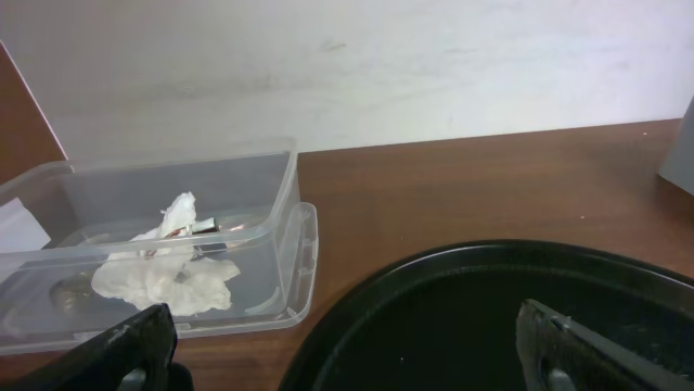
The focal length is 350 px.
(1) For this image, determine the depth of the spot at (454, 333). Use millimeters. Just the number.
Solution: 277
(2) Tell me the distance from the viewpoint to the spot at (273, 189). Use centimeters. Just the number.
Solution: 44.3
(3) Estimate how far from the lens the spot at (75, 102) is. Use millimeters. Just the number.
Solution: 570
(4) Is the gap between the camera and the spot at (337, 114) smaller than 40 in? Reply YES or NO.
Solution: YES
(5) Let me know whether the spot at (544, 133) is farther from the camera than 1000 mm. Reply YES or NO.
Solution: NO
